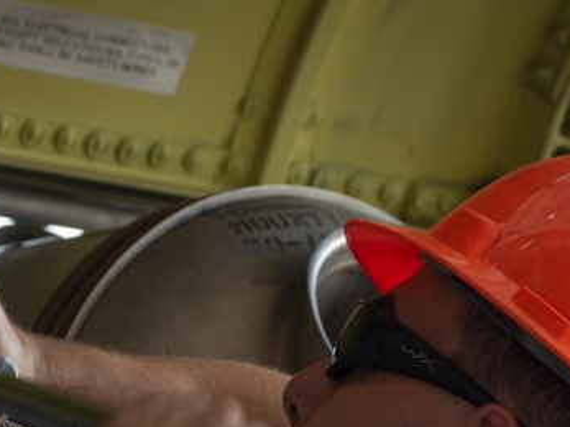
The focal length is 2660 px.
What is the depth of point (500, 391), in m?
1.422
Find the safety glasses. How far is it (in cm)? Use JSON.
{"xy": [416, 362], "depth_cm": 144.4}
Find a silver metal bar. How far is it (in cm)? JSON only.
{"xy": [82, 421], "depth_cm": 126.7}
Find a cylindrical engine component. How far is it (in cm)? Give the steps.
Location: (189, 278)
Edges: (2, 294), (396, 222)
Size in the image = √((396 - 2)² + (294 - 222)²) = 401 px
Actual size ≈ 29.0 cm
Distance from the camera = focal length × actual size / size in the image = 2660 × 29.0 / 401 = 192.4 cm
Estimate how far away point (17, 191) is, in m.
2.289
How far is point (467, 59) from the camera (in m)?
2.384
